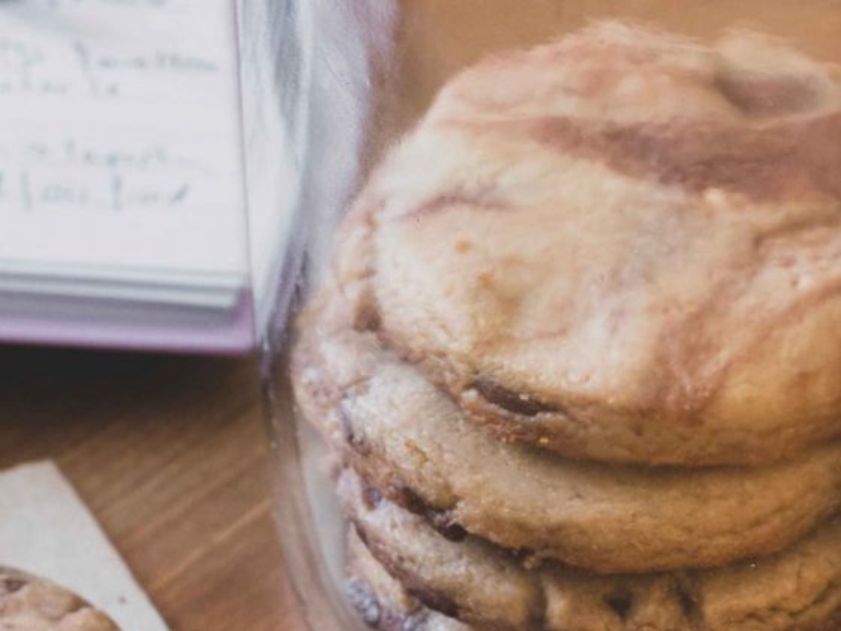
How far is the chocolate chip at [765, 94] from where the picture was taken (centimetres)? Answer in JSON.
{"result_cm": 31.1}
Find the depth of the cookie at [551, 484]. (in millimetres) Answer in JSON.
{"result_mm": 301}
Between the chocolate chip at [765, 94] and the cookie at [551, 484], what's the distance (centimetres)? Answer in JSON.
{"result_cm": 6.0}
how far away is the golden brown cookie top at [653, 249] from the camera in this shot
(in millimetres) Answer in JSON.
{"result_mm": 295}
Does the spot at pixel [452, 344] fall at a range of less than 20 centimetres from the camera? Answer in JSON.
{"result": false}
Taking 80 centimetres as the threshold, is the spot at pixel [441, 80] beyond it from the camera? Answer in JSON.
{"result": false}
